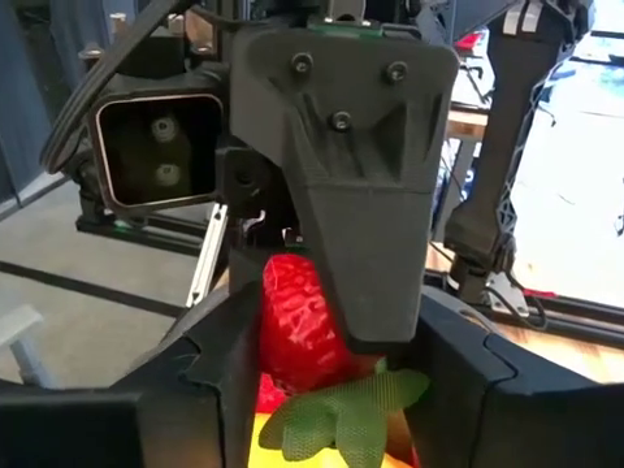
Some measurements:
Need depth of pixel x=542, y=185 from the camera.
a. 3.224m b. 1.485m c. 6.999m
a.
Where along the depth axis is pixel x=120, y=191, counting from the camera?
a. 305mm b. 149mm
b.
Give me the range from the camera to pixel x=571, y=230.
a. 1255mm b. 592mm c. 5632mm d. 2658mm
d.
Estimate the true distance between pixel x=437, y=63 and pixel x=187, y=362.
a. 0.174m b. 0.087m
b.
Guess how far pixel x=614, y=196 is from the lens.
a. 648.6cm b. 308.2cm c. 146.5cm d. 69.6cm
b.
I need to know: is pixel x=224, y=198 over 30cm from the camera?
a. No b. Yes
a.
